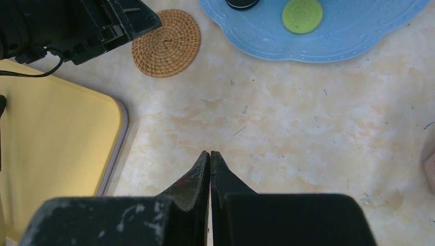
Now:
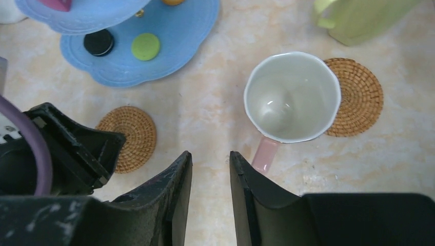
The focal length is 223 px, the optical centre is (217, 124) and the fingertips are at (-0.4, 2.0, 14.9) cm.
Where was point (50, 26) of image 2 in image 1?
out of view
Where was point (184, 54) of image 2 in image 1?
[354, 41]
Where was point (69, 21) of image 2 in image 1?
out of view
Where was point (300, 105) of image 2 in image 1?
out of view
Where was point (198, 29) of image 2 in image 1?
[386, 13]
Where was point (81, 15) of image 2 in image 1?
out of view
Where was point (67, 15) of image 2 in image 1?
out of view
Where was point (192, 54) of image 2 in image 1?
[368, 45]
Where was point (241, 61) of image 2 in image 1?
[430, 76]
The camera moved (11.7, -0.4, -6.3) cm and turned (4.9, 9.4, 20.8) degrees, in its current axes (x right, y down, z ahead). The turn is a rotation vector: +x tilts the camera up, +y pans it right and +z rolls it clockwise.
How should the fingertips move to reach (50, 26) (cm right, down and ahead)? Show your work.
Same point in image 1: out of view, so can't triangulate
Depth ≈ 23.9 cm
Right of the camera ≈ -18.2 cm
Down from the camera ≈ -10.7 cm
From the fingertips = (right, down, depth) − fingertips = (-18.2, -10.7, 23.9) − (-0.4, 2.0, 14.9) = (-17.8, -12.7, 9.0) cm
Would closing now pinch that exact spot? no
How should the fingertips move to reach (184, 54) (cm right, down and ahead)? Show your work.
Same point in image 1: (354, 41)
Lens distortion: small
Corrected for the turn = (354, 41) rotated by (-4.9, -9.4, -20.8) degrees = (275, 34)
Shift in x = 275 − 184 = 91 px
Pixels from centre = 275 − 217 = 58 px
Depth = (focal length × move right − pixels from centre × move ahead) ÷ shift = (223 × 11.7 − 58 × (-6.3)) ÷ 91 = (2609.1 − (-365.4)) ÷ 91 = 2974.5 ÷ 91 = 32.7 cm
Right of the camera = (x − centre x) × depth ÷ focal length = (184 − 217) × 32.7 ÷ 223 = -4.8 cm
Down from the camera = (y − centre y) × depth ÷ focal length = (54 − 124) × 32.7 ÷ 223 = -10.3 cm
From the fingertips = (right, down, depth) − fingertips = (-4.8, -10.3, 32.7) − (-0.4, 2.0, 14.9) = (-4.4, -12.3, 17.8) cm
Would closing now pinch that exact spot? no
